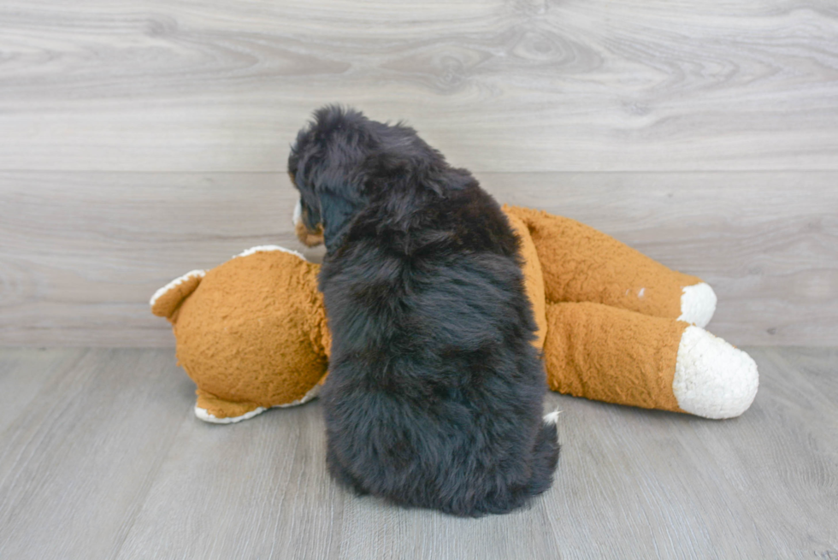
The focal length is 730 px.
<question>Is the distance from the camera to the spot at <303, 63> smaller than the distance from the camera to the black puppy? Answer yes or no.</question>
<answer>No</answer>
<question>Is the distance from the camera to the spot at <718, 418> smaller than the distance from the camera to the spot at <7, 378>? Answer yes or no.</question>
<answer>Yes</answer>
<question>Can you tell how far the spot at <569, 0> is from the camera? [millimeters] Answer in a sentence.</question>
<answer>It's about 704 mm away.</answer>
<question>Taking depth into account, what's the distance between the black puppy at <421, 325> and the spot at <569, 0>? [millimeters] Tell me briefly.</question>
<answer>About 374 mm apart.</answer>
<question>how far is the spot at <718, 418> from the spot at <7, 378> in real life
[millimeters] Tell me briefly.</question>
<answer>~726 mm</answer>
